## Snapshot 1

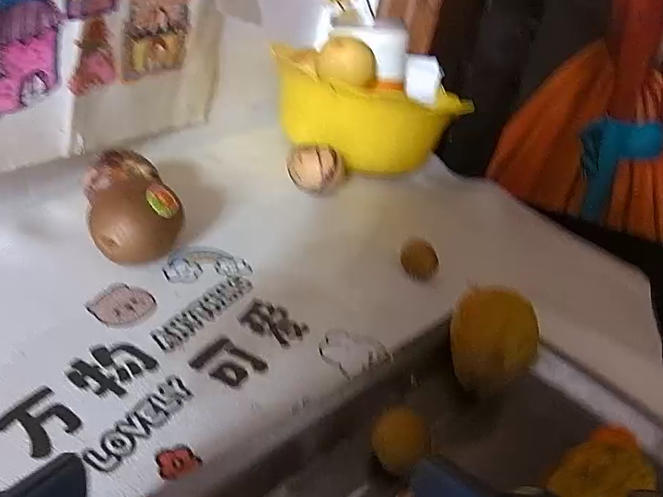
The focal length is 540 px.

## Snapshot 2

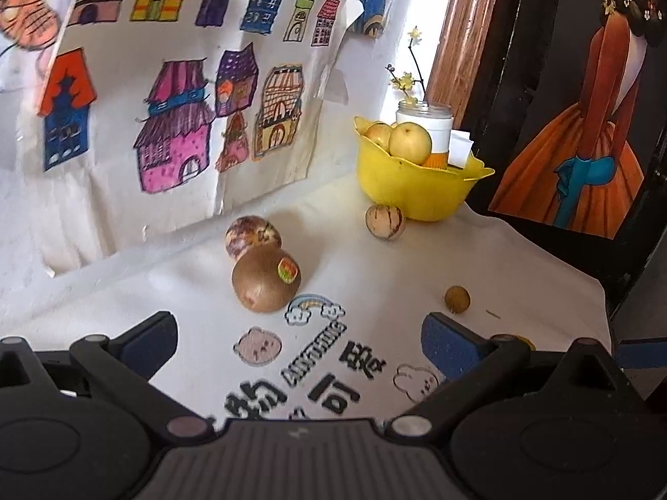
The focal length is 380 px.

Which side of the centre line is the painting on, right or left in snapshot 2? right
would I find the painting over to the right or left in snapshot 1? left
